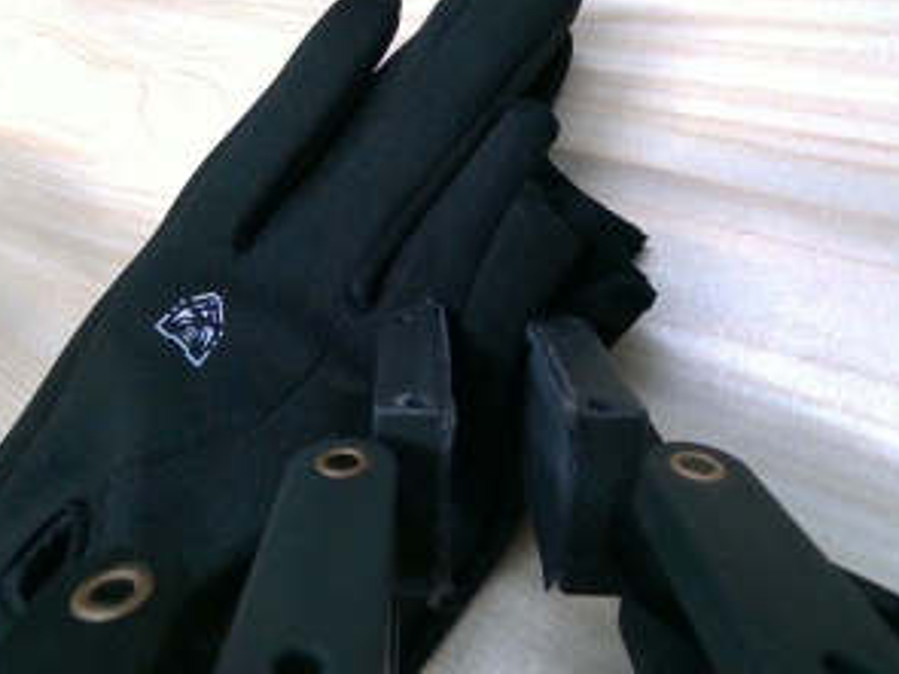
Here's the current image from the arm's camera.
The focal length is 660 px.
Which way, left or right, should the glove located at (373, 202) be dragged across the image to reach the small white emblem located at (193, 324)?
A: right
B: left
B: left

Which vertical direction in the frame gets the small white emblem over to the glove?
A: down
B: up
B: up

